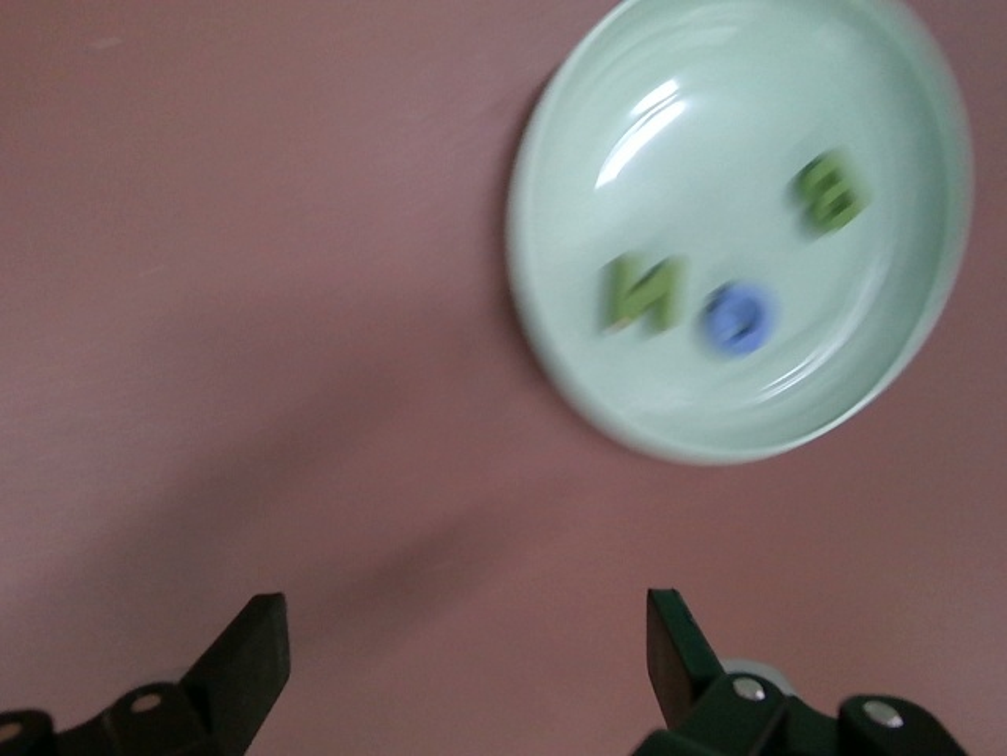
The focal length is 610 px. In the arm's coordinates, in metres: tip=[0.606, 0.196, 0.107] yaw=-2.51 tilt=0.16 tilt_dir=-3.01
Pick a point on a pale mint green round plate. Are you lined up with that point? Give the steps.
Pale mint green round plate: pixel (680, 125)
Spot straight below the gripper: (445, 468)
Gap right in the picture ≈ 0.102 m
Gap up in the picture ≈ 0.146 m
Picture right, in the arm's axes = (cos(yaw), sin(yaw)) = (cos(-2.51), sin(-2.51)) = (-0.807, -0.590)
Picture up, in the arm's axes = (-sin(yaw), cos(yaw)) = (0.590, -0.807)
Move = gap right × picture right + gap up × picture up = 0.102 × (-0.807, -0.590) + 0.146 × (0.590, -0.807) = (0.004, -0.178) m
Target = tip + move = (0.606, 0.196) + (0.004, -0.178) = (0.610, 0.018) m
Length of the move = √(0.004² + (-0.178)²) = 0.178 m
Lined up (within 0.02 m)? 0.178 ≥ 0.02, so no
